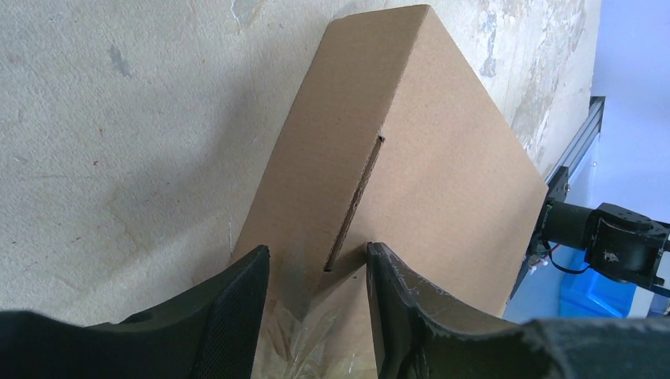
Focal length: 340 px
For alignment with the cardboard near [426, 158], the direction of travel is right.
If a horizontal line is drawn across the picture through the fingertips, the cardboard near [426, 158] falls above it.
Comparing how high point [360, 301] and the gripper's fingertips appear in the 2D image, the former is lower.
